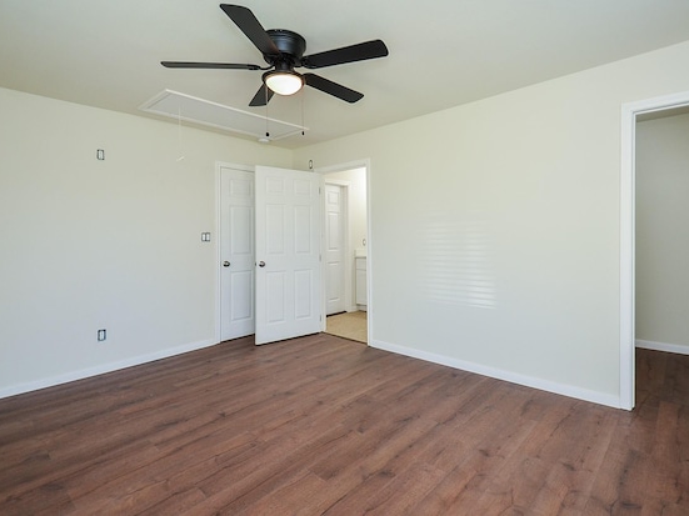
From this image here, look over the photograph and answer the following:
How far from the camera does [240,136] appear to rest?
457cm

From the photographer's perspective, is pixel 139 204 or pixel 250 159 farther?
pixel 250 159

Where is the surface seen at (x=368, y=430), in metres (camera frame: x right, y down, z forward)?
(0.16, 1.16, 2.46)

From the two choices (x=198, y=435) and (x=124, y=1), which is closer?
(x=124, y=1)

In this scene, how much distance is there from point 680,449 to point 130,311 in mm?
4570

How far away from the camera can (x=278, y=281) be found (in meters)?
4.61

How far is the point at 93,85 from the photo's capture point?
10.0 ft

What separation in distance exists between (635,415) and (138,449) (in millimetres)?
3342

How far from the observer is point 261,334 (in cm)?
447

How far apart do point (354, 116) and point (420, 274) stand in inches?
69.7

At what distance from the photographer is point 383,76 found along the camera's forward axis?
283cm

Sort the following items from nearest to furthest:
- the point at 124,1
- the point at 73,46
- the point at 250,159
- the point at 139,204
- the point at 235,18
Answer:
the point at 235,18 < the point at 124,1 < the point at 73,46 < the point at 139,204 < the point at 250,159

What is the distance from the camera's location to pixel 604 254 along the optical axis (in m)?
2.69

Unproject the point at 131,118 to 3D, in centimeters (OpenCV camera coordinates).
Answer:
(-214, -141, 378)

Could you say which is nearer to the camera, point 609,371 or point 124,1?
point 124,1

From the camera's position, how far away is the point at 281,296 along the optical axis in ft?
15.2

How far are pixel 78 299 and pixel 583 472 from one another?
417 cm

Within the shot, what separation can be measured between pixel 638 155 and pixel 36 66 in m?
5.65

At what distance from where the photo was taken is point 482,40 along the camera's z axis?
2.32 meters

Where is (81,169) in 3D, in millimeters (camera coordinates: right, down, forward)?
(-2439, -826, 3504)

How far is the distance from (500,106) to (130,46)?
113 inches

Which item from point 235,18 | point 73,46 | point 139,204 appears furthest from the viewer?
point 139,204

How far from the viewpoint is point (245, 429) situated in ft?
8.29
